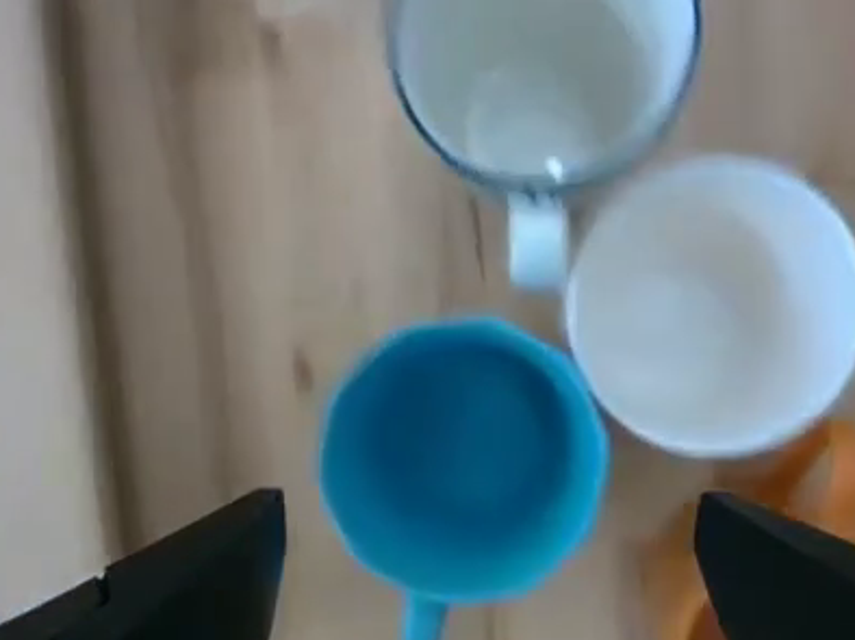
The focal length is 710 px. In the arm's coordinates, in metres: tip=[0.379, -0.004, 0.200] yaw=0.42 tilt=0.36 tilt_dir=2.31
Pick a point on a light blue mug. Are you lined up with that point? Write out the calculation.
Light blue mug: pixel (463, 456)
Going straight down, the gripper lands at: (507, 439)
Error right in the picture ~ -0.019 m
Error up in the picture ~ -0.008 m
Picture right, in the arm's axes = (cos(yaw), sin(yaw)) = (cos(0.42), sin(0.42)) = (0.913, 0.408)
Picture up, in the arm's axes = (-sin(yaw), cos(yaw)) = (-0.408, 0.913)
Move = error right * picture right + error up * picture up = -0.019 * (0.913, 0.408) + (-0.008) * (-0.408, 0.913) = (-0.014, -0.015) m
New position = tip + move = (0.379, -0.004) + (-0.014, -0.015) = (0.365, -0.019) m
Length of the move = sqrt((-0.014)**2 + (-0.015)**2) = 0.021 m
Lined up (within 0.02 m)? 0.021 >= 0.02, so no
